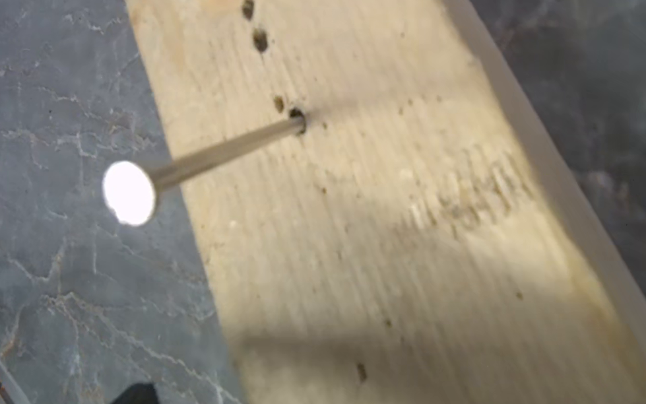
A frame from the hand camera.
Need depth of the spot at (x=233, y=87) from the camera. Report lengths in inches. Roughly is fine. The depth is 5in.
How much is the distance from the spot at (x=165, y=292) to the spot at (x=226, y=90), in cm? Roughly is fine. It's about 10cm.
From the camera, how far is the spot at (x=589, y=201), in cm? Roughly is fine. 9cm from the camera.
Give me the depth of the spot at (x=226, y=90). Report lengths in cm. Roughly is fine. Close to 12cm.
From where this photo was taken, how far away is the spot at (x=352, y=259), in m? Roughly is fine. 0.10m from the camera.
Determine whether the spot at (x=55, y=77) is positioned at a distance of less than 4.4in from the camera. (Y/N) N
